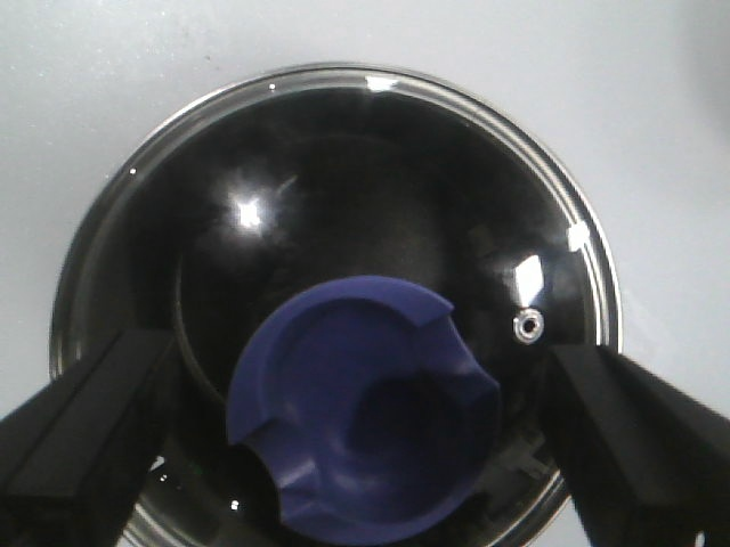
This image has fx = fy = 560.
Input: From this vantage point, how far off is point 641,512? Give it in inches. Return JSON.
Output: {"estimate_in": 2.9}
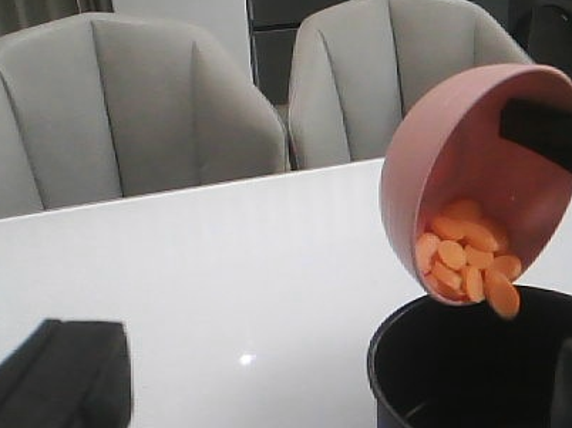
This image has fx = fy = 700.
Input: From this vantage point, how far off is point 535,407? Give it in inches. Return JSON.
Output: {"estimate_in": 18.7}
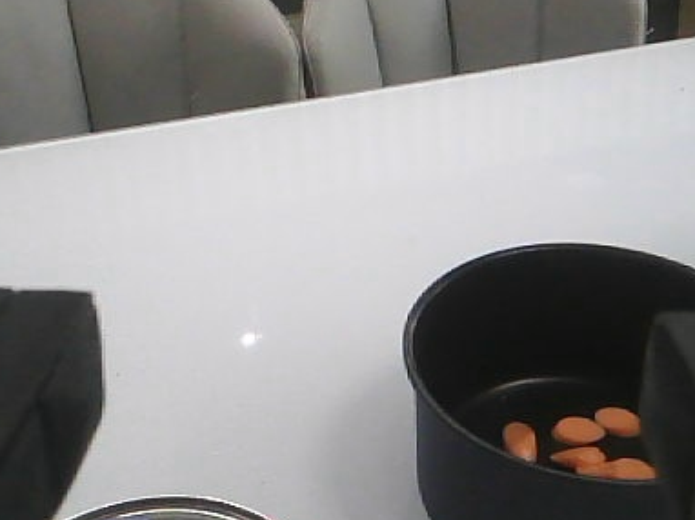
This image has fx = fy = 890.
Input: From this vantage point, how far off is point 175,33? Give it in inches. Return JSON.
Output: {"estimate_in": 41.1}
